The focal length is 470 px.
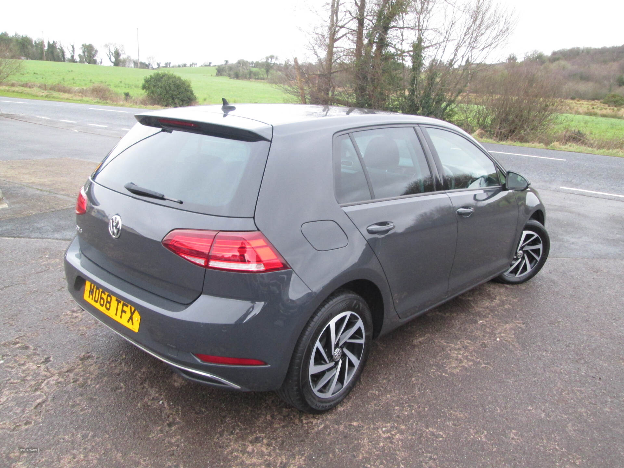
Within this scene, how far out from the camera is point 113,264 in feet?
8.25

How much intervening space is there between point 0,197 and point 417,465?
6.01 metres

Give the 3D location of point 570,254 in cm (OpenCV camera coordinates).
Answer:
(301, 24, 546)

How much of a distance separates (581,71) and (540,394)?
49.8 meters

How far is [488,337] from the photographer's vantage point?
11.6 feet

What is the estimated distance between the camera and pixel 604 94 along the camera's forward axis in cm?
4206

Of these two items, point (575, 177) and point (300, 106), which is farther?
point (575, 177)

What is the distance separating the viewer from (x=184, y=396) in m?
2.70

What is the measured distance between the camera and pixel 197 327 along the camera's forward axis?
214 centimetres

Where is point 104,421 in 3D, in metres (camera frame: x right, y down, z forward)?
(-1.08, 0.98, 2.44)

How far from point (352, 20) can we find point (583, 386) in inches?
635

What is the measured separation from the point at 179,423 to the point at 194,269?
2.98 feet

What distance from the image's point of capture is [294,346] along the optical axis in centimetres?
231

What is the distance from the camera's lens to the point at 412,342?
11.2 feet

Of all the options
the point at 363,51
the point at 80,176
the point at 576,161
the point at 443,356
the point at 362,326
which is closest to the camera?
the point at 362,326

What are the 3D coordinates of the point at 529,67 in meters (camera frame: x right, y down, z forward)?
(8.38, -6.44, 18.09)

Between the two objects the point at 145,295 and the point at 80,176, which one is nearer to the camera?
the point at 145,295

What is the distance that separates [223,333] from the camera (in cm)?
213

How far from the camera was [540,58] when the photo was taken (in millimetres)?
18781

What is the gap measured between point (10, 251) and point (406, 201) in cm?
389

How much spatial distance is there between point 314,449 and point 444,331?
1644 millimetres

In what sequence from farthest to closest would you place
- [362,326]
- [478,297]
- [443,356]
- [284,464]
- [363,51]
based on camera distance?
1. [363,51]
2. [478,297]
3. [443,356]
4. [362,326]
5. [284,464]

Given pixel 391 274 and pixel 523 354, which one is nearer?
pixel 391 274
